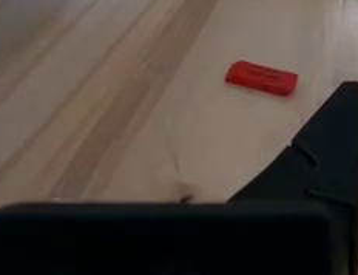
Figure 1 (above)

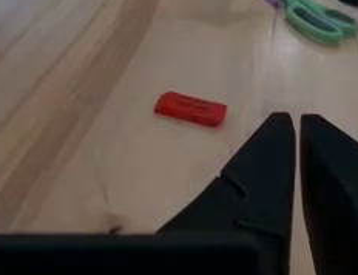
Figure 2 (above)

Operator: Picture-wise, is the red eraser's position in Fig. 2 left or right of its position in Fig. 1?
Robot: Left.
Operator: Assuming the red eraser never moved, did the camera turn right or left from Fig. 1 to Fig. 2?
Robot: Right.
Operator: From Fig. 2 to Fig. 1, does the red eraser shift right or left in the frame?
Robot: Right.
